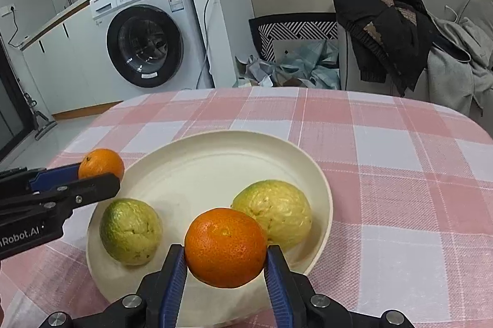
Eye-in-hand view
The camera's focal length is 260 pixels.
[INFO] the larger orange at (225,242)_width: 3.7 cm.
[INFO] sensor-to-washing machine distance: 107.8 cm.
